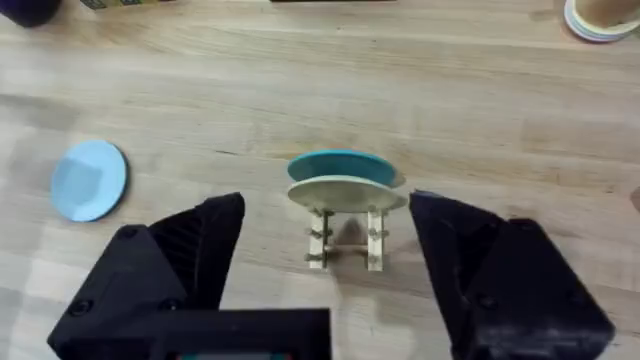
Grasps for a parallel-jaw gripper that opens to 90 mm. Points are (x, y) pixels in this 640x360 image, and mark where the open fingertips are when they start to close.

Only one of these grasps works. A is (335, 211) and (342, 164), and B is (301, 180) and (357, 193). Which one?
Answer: A

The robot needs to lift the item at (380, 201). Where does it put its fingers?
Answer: [[341, 214], [352, 160]]

